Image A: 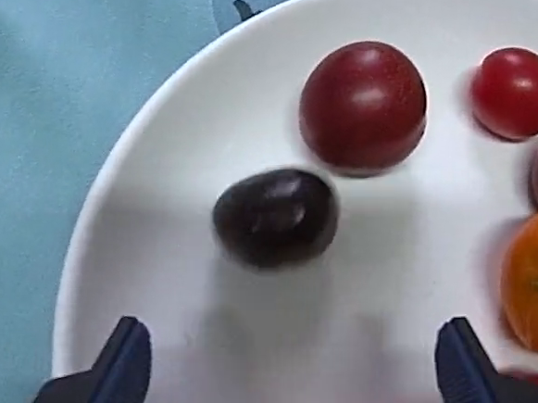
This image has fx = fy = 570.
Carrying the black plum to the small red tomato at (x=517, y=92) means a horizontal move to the right in the frame.
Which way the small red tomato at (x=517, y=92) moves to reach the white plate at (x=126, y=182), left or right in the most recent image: left.
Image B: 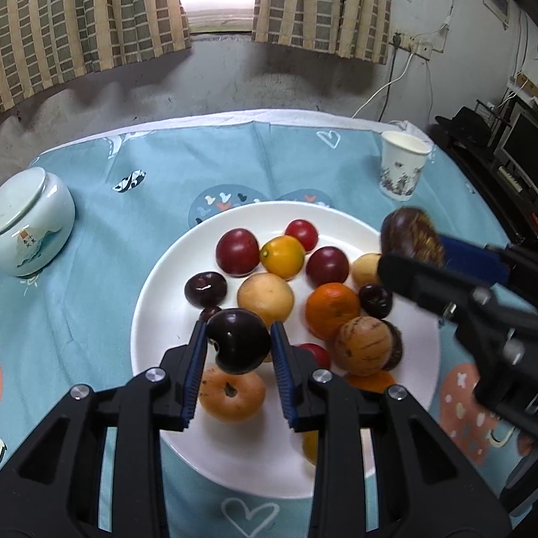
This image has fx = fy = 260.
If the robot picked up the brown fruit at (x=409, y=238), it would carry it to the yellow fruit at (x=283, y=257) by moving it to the left in the frame.
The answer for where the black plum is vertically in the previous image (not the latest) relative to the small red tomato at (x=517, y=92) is down.
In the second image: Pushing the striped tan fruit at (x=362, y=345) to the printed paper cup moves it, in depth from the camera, farther
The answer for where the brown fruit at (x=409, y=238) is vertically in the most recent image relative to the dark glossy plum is up.
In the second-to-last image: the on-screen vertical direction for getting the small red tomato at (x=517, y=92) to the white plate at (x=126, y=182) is down
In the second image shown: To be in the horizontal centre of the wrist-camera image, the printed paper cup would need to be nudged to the left.
